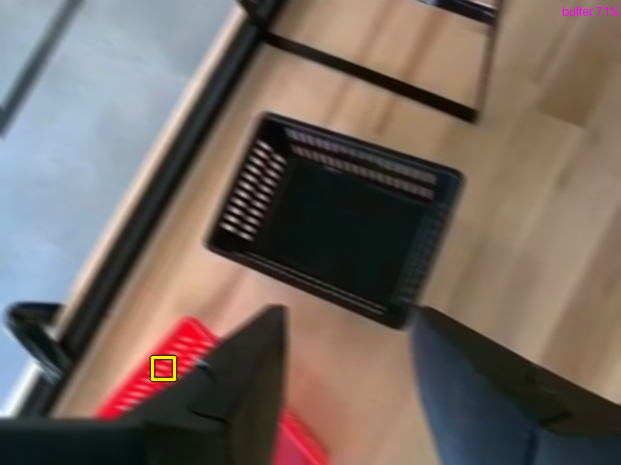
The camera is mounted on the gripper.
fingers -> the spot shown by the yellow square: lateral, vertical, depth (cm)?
12.5 cm left, 14.9 cm down, 20.0 cm forward
